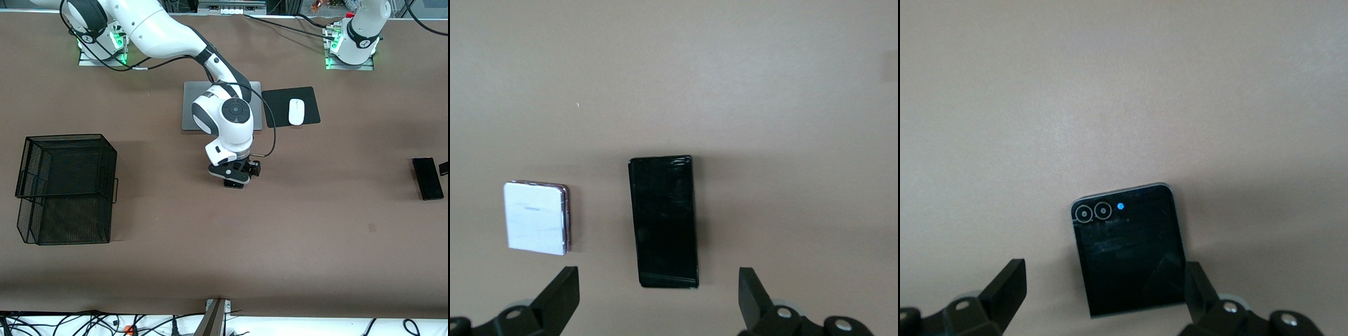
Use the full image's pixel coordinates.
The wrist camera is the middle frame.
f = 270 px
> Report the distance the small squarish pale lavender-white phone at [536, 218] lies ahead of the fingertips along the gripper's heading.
15.8 cm
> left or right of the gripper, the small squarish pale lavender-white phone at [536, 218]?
left
